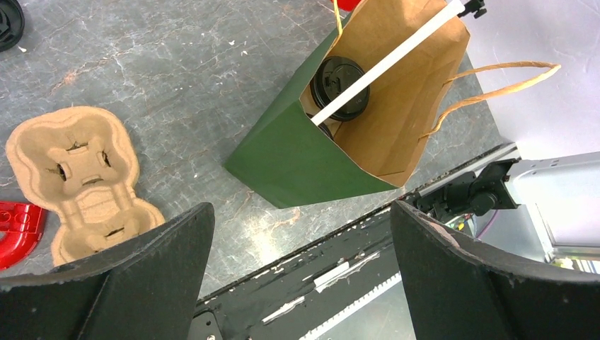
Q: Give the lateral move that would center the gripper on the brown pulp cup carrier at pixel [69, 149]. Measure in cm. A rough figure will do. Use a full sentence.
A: For the fingers to line up with the brown pulp cup carrier at pixel [69, 149], the hand should shift 27cm to the left.
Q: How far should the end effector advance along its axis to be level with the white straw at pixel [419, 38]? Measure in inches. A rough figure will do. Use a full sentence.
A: The gripper's remaining advance to be level with the white straw at pixel [419, 38] is 9in.
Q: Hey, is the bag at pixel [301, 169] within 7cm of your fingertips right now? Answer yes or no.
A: No
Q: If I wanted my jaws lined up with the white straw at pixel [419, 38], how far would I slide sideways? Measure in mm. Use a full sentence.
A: To be in line with the white straw at pixel [419, 38], the fingertips should slide 125mm to the right.
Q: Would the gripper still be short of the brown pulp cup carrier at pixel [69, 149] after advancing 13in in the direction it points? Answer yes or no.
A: No
